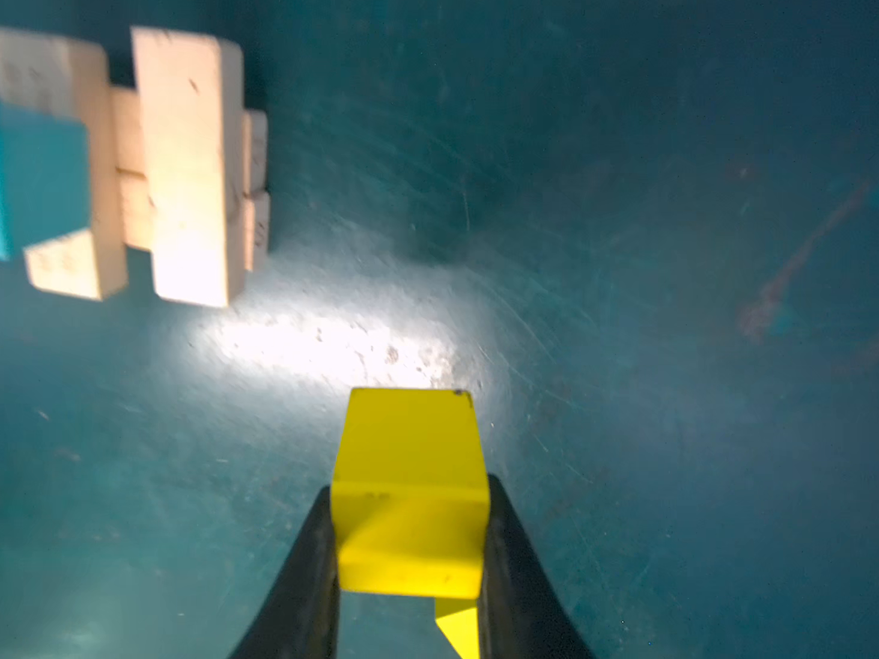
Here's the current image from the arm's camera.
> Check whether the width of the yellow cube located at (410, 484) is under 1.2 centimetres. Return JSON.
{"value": false}
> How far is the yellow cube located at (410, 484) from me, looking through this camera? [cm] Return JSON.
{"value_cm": 7.5}
